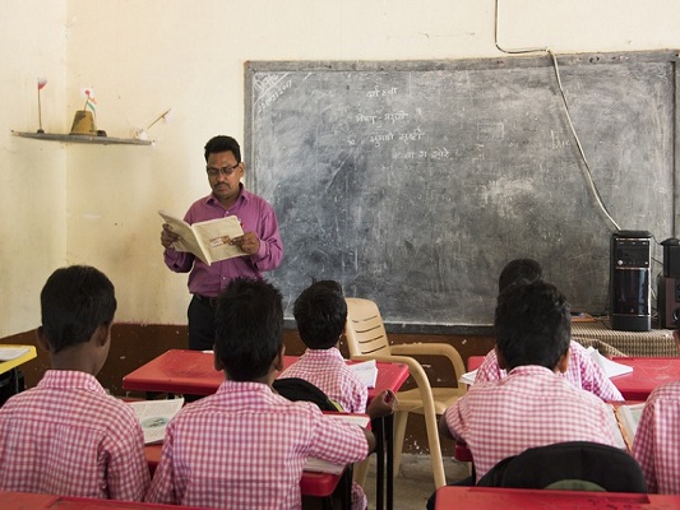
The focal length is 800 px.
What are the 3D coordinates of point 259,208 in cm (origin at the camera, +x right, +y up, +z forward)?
(-39, 23, 391)

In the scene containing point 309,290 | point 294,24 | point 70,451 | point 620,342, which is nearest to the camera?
point 70,451

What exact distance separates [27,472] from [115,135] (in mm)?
3132

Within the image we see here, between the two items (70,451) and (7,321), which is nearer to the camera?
(70,451)

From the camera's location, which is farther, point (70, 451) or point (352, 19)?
point (352, 19)

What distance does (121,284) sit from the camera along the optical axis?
4.59 metres

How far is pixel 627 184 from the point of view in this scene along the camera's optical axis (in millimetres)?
4061

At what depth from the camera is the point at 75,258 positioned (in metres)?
4.62

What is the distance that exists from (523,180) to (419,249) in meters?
0.65

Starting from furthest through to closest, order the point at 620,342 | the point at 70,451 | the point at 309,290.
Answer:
the point at 620,342 > the point at 309,290 > the point at 70,451

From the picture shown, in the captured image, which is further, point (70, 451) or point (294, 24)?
point (294, 24)

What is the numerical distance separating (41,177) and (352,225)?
1.69m

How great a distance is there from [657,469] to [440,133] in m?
2.76

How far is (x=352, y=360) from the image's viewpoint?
3.46 meters

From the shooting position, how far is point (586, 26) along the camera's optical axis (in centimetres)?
407

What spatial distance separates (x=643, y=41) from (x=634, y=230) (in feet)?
3.11

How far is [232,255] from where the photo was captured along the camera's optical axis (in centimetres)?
361

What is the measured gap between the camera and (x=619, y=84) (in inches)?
159

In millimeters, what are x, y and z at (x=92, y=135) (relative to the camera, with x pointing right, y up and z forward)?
(-1314, 633, 4282)

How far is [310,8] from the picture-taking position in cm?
432

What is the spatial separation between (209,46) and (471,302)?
200cm

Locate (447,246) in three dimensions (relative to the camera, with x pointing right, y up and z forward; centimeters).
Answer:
(56, 4, 422)

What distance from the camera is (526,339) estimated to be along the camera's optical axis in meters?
1.85
